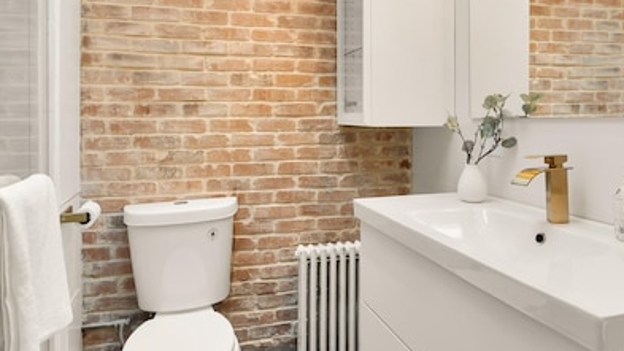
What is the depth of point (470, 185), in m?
1.708
